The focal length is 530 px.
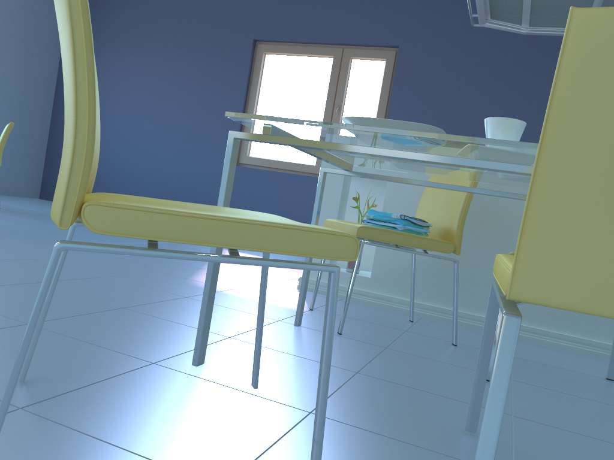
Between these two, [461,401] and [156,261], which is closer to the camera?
[461,401]

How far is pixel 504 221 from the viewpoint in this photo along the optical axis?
7.68 feet

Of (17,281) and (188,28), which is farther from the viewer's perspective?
(188,28)

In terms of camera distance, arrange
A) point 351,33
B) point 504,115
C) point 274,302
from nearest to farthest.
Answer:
point 274,302, point 504,115, point 351,33

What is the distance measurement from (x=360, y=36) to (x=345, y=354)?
13.0ft

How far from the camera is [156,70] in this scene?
224 inches

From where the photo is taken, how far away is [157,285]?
7.05ft

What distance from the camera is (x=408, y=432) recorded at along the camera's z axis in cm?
106

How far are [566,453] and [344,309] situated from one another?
0.85 metres

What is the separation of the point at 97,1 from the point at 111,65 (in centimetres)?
78

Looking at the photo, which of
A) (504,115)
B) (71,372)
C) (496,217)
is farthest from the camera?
(504,115)

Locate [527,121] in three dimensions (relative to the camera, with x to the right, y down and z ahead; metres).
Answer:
(1.81, -0.89, 4.36)

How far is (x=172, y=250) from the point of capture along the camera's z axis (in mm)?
720

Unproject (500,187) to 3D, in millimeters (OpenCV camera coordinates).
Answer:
(854, -187, 2349)

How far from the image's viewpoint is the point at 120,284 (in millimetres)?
2036

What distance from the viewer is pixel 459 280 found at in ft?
7.88

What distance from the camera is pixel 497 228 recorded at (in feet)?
7.71

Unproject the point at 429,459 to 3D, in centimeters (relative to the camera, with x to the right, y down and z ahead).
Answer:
(22, 41, 95)

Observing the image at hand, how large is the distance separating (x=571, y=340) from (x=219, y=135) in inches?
158

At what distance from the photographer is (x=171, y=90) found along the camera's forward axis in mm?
5603

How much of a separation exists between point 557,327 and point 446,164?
153 centimetres

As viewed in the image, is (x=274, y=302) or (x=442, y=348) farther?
(x=274, y=302)

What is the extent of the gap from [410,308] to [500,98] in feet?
9.33
